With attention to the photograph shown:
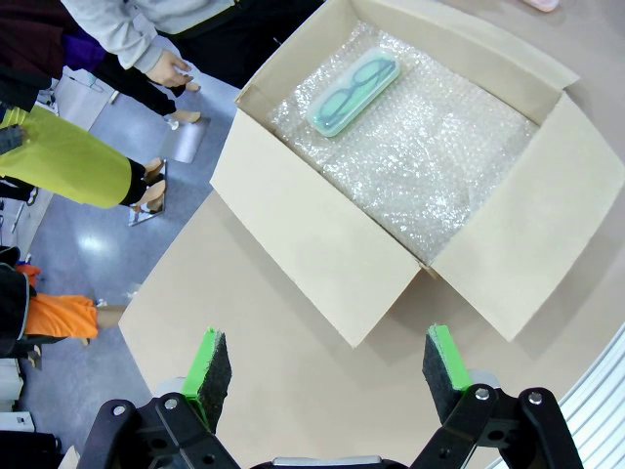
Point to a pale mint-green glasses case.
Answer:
[352,90]

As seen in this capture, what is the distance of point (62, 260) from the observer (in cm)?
247.2

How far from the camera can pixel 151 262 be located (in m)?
1.921

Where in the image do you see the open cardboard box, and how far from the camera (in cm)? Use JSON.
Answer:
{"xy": [322, 254], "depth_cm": 40.6}

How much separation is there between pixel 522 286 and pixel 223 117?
1948 mm

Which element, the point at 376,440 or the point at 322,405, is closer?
the point at 376,440

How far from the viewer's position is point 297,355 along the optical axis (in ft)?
1.555

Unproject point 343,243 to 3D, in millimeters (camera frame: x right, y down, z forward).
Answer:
(34, 4, 387)

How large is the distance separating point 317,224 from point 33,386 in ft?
11.588

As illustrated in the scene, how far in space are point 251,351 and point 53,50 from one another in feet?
4.875

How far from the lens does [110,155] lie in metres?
1.696

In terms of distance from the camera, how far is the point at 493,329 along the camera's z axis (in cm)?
37.2

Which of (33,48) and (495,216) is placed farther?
(33,48)

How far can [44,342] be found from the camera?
5.032ft

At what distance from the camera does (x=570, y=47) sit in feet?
1.234

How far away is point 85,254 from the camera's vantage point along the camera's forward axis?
90.54 inches

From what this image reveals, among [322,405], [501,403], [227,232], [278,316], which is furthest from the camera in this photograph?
[227,232]

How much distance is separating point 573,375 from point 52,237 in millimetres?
3602

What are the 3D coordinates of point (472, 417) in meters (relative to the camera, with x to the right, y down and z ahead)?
(0.043, 0.048, 0.080)
